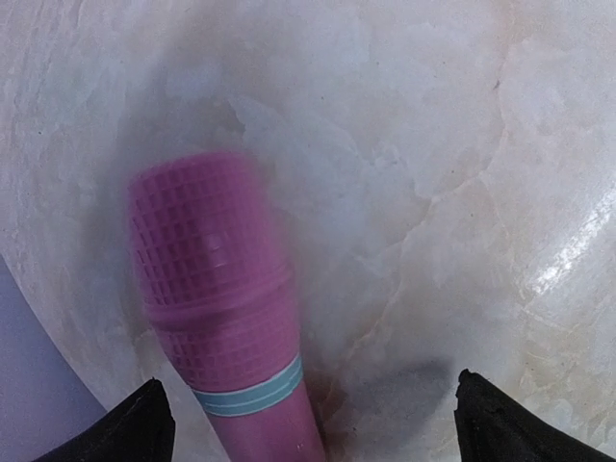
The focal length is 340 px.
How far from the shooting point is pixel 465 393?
0.088 m

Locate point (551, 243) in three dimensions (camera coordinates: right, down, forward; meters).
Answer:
(0.074, 0.003, 0.085)

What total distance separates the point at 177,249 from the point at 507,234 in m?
0.094

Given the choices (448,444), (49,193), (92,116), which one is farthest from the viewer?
(49,193)

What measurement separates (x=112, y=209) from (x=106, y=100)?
5.0 cm

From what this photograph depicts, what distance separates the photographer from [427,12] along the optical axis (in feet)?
0.278

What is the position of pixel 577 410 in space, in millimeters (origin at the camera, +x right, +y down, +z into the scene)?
(102, 68, 88)

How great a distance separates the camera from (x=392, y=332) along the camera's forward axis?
0.106 meters

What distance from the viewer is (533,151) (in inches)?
3.27

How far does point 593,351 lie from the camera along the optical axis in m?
0.084

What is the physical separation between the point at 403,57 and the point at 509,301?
82 mm

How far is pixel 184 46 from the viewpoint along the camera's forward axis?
0.111 m

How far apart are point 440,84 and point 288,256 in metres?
0.073

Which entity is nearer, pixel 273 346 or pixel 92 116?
pixel 273 346

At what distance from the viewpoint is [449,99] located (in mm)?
88

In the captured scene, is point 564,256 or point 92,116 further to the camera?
point 92,116

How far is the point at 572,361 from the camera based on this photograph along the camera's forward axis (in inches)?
3.44

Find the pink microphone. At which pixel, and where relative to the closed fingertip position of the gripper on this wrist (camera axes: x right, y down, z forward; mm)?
(212,279), offset (-26, -38, -9)
